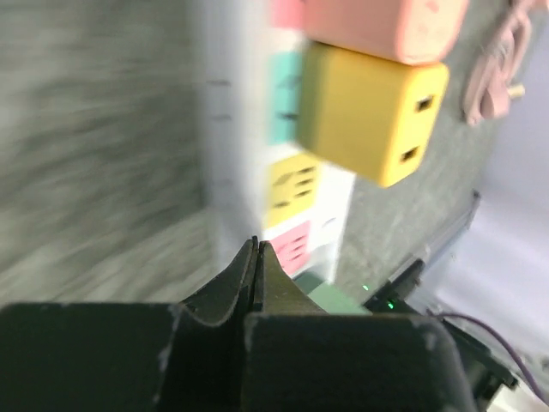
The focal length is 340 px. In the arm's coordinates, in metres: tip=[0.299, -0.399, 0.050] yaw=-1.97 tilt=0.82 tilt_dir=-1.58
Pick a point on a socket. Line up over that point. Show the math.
Socket: pixel (232, 129)
Spot straight below the gripper: (232, 228)
Gap right in the image ≈ 0.002 m
Gap up in the image ≈ 0.050 m
Image right, in the arm's axes = (cos(yaw), sin(yaw)) = (cos(-1.97), sin(-1.97)) = (-0.389, -0.921)
Image up, in the arm's axes = (-sin(yaw), cos(yaw)) = (0.921, -0.389)
Move = gap right × image right + gap up × image up = 0.002 × (-0.389, -0.921) + 0.050 × (0.921, -0.389) = (0.045, -0.021) m
New position = tip + move = (0.299, -0.399) + (0.045, -0.021) = (0.344, -0.420) m
Distance to move = √(0.045² + (-0.021)²) = 0.050 m
Lined up already (within 0.02 m)? 0.050 ≥ 0.02, so no
